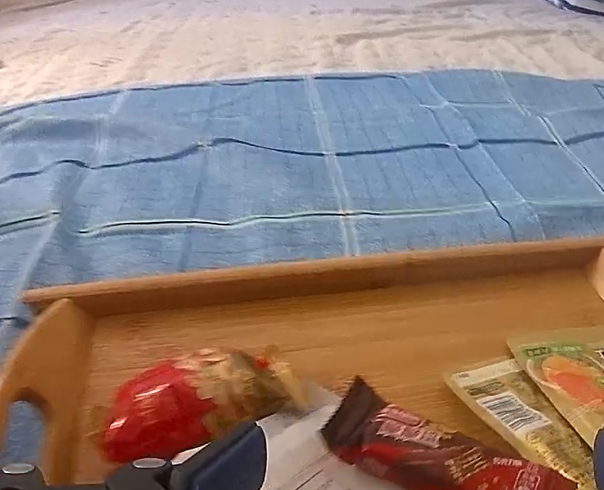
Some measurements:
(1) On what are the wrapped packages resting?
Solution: The wrapped packages are resting on a wooden tray, with some white paper-like material beneath part of them.
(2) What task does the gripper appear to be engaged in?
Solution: The gripper appears to be positioned to handle packaged items on a wooden tray.
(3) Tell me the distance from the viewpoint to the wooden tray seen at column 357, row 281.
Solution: Looking through the camera, the wooden tray seen at column 357, row 281 is about 13.4 inches away.
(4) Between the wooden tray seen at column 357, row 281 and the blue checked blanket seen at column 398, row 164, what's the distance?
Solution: The segment joining the wooden tray seen at column 357, row 281 and the blue checked blanket seen at column 398, row 164 has a length of 7.2 inches.
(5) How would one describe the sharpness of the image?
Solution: Somewhat soft, with slight blur
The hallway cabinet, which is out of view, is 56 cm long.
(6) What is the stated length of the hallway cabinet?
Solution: The stated length of the hallway cabinet is 56 cm.
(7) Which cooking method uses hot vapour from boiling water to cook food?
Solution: Steaming
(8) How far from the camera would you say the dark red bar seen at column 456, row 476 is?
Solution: The camera is separated from the dark red bar seen at column 456, row 476 by 7.5 inches.
